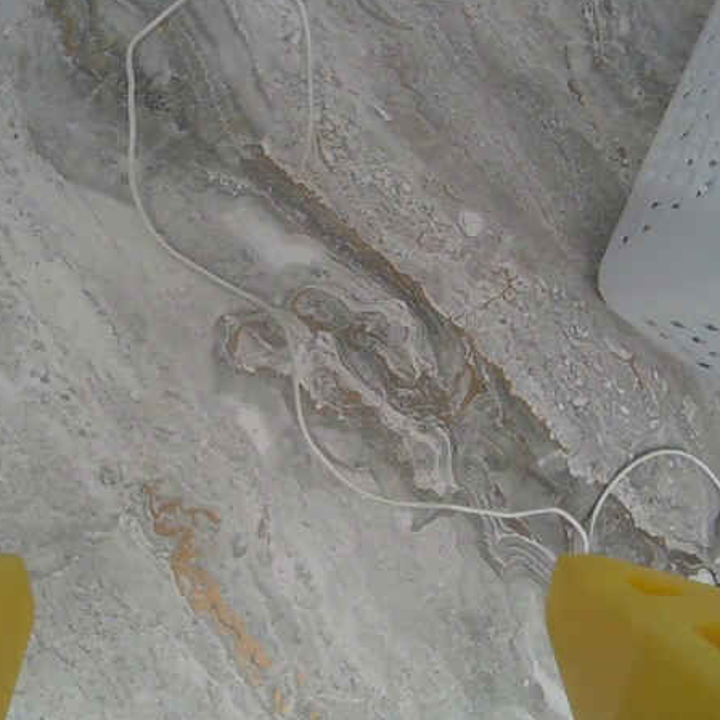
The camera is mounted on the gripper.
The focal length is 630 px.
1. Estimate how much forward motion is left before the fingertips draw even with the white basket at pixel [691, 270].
That'd be 12.0 cm.
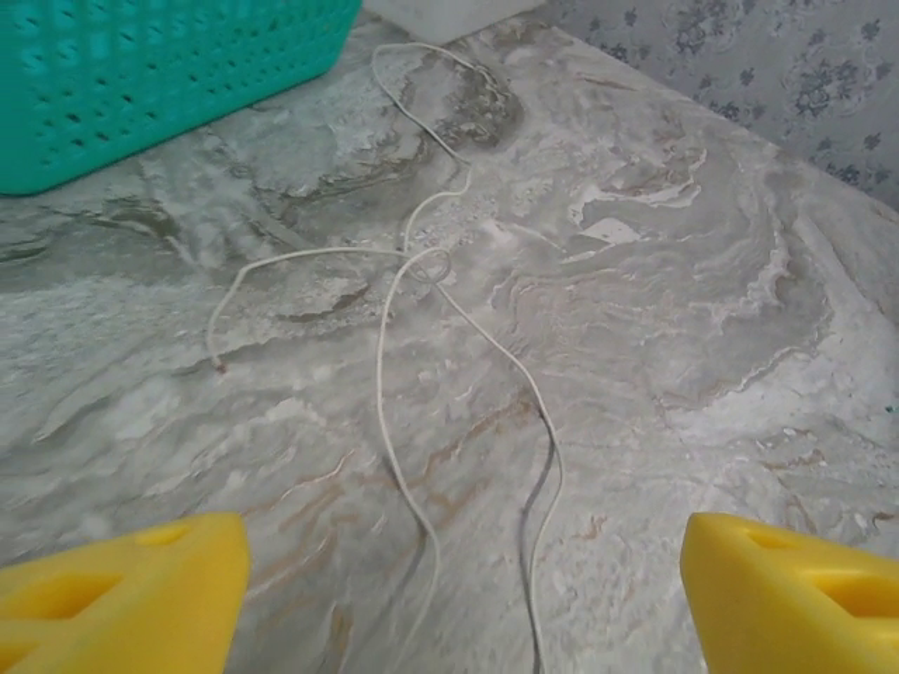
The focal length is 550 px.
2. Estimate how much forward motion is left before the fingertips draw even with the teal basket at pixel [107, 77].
That'd be 13.8 cm.
